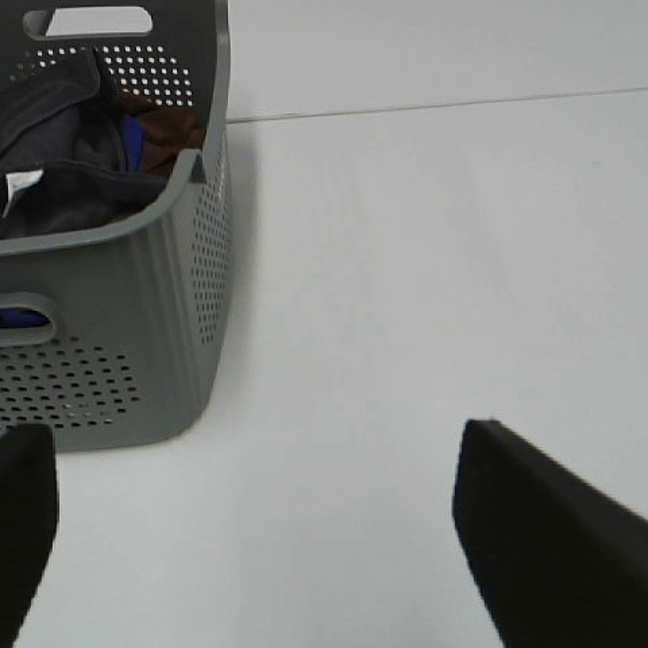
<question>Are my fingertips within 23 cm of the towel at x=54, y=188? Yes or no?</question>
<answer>No.</answer>
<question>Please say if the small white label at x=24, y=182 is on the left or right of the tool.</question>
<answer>left</answer>
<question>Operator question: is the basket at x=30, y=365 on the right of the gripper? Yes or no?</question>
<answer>No.</answer>
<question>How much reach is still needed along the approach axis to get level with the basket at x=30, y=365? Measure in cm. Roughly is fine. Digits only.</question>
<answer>23</answer>
